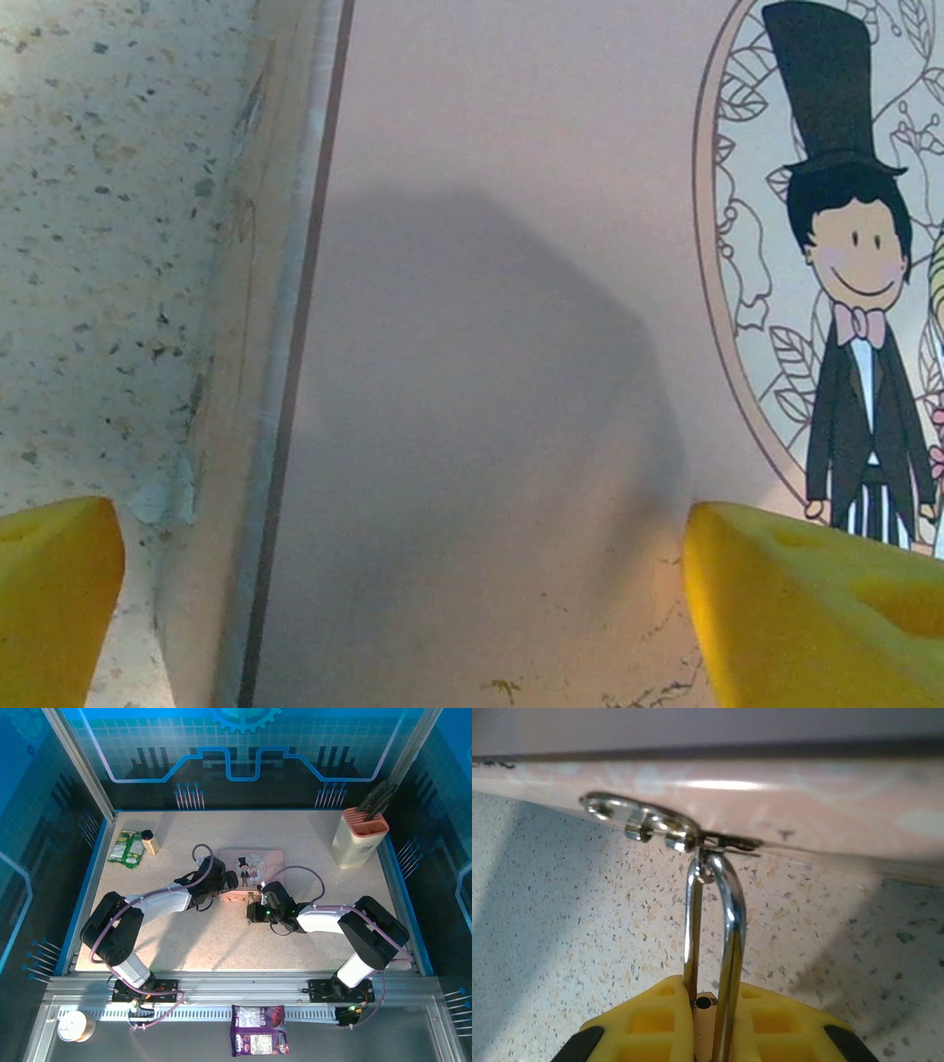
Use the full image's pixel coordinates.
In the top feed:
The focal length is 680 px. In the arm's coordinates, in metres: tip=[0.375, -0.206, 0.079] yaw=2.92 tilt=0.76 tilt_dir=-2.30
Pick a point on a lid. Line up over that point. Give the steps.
Lid: at (525, 307)
Going straight down, the gripper lands at: (396, 538)
Error right in the picture ≈ 0.016 m
Error up in the picture ≈ 0.031 m
Picture right, in the arm's axes = (cos(yaw), sin(yaw)) = (cos(2.92), sin(2.92)) = (-0.976, 0.220)
Picture up, in the arm's axes = (-sin(yaw), cos(yaw)) = (-0.220, -0.976)
Move = error right · picture right + error up · picture up = 0.016 · (-0.976, 0.220) + 0.031 · (-0.220, -0.976) = (-0.022, -0.027) m
Goal = tip + move = (0.375, -0.206) + (-0.022, -0.027) = (0.353, -0.233) m
Distance to move = √((-0.022)² + (-0.027)²) = 0.035 m
Already lined up (within 0.02 m)? 0.035 ≥ 0.02, so no
